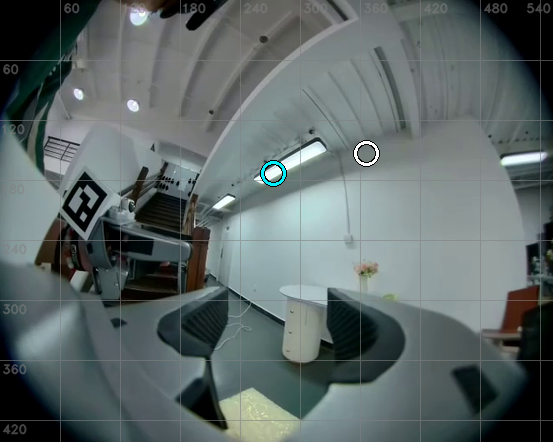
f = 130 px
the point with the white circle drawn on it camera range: 1.4m.
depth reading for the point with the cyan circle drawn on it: 1.9m.
